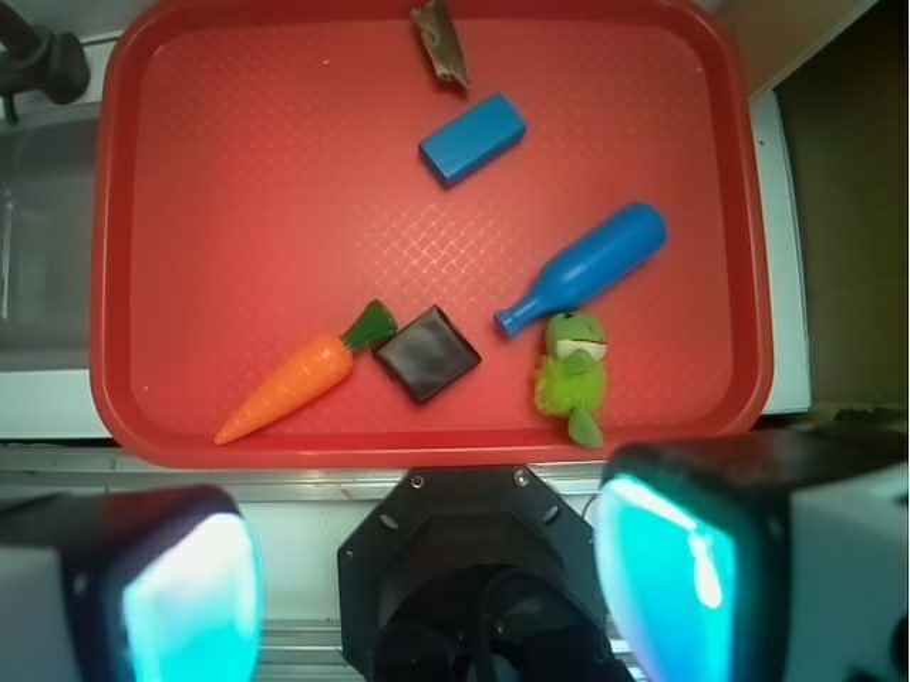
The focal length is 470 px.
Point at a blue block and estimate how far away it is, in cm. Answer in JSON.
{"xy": [472, 138], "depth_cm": 27.9}
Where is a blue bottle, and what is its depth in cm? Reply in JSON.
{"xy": [583, 269], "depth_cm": 26.4}
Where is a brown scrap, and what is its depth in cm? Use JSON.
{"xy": [442, 43], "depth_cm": 28.4}
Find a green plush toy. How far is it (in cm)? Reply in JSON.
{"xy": [572, 372], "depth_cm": 25.0}
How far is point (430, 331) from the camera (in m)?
0.263
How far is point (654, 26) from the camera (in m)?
0.295
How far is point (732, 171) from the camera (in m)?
0.284
